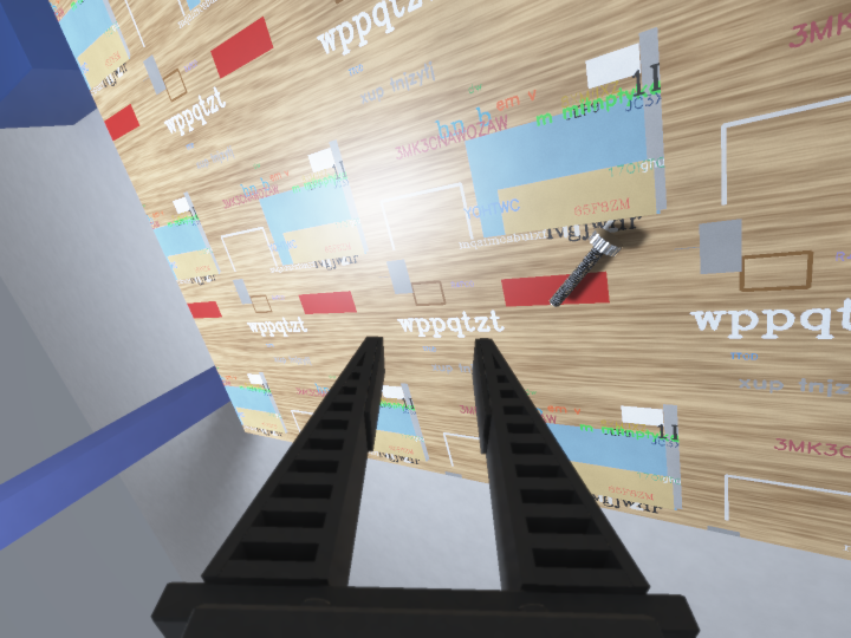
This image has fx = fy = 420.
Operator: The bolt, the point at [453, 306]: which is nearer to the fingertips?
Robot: the bolt
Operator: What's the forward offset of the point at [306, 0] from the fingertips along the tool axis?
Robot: about 25.2 centimeters
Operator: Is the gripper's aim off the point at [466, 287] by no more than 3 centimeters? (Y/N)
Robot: N
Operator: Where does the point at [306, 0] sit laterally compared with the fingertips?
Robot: left: 8.8 centimeters
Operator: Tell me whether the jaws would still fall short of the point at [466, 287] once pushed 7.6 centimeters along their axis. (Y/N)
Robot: Y
